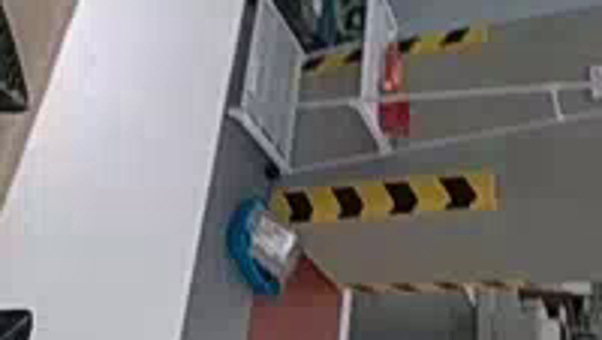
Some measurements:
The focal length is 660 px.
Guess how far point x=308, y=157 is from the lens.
Around 2.39 m
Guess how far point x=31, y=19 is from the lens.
Around 0.33 m
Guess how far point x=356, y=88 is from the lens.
Around 2.48 m
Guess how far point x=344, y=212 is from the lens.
Around 2.30 m
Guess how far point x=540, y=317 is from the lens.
Around 6.66 m
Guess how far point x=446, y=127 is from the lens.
Around 2.24 m
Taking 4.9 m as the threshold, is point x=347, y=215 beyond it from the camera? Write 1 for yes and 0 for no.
0
